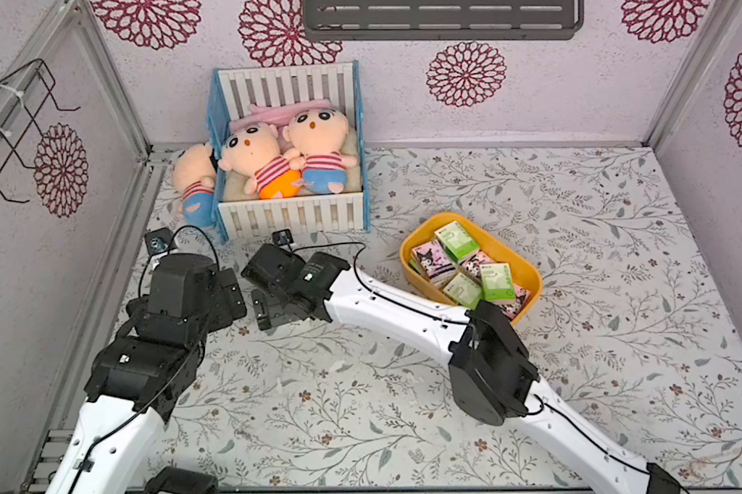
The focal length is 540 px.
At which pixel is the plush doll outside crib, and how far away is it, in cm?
(193, 173), 108.3 cm
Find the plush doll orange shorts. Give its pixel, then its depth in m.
(274, 171), 1.047 m
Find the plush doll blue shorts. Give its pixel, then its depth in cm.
(317, 138), 105.0 cm
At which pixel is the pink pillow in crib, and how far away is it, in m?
(277, 116), 1.153 m
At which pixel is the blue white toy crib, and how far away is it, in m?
(235, 87), 1.113 m
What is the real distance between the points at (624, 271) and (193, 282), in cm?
81.5
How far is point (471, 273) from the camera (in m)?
1.001
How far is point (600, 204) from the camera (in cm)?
113.7
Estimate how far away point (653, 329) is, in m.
0.959
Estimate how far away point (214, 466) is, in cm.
81.2
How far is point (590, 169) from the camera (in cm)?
120.1
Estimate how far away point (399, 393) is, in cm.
88.2
